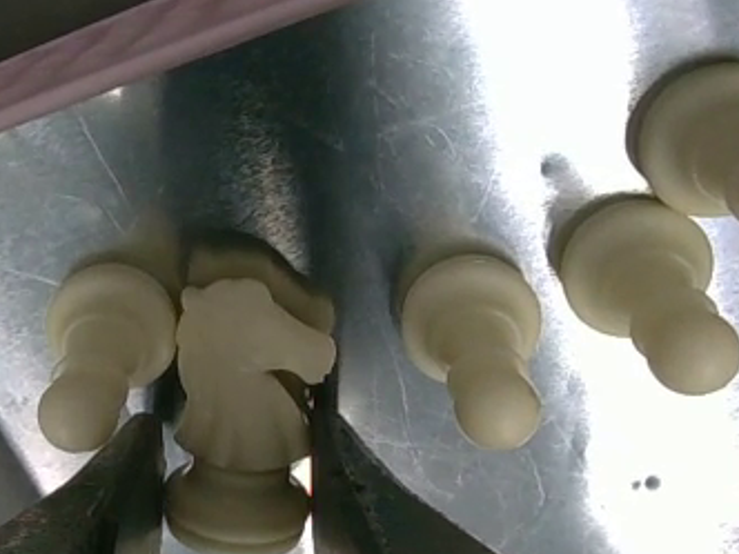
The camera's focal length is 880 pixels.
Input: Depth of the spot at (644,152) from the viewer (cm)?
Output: Around 12.8 cm.
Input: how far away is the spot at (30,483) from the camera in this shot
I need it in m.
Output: Around 0.155 m.
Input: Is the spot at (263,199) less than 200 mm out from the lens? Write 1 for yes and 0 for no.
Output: 1
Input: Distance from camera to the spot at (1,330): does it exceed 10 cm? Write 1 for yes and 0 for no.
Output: 1
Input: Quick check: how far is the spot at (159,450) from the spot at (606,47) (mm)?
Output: Around 85 mm.
